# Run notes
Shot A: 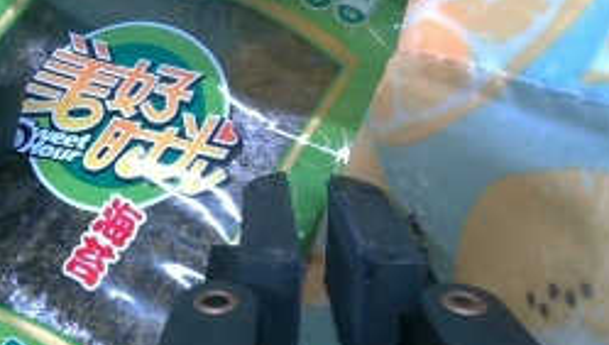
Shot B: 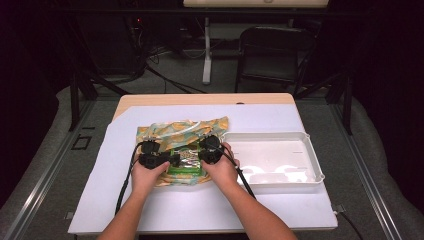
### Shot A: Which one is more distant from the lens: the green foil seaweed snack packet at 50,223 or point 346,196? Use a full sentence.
As for the green foil seaweed snack packet at 50,223 and point 346,196, the farther away is the green foil seaweed snack packet at 50,223.

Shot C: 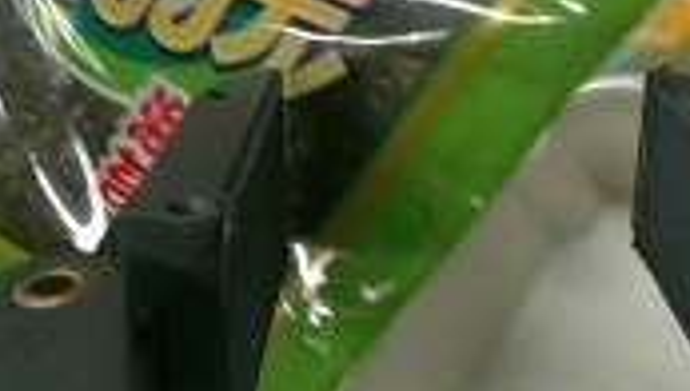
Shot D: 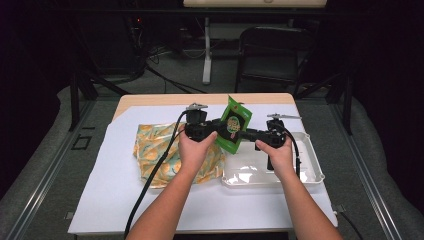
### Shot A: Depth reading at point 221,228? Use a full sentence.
The camera is separated from point 221,228 by 11.2 centimeters.

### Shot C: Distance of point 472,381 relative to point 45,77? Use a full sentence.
Going straight from point 45,77 to point 472,381 covers 13.5 centimeters.

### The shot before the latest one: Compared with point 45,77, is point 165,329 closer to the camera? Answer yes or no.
yes

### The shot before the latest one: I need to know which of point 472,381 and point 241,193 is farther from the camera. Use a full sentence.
For point 472,381 versus point 241,193, the deeper object is point 472,381.

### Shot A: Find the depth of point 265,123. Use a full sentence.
The distance from the camera to point 265,123 comes out to 12.2 centimeters.

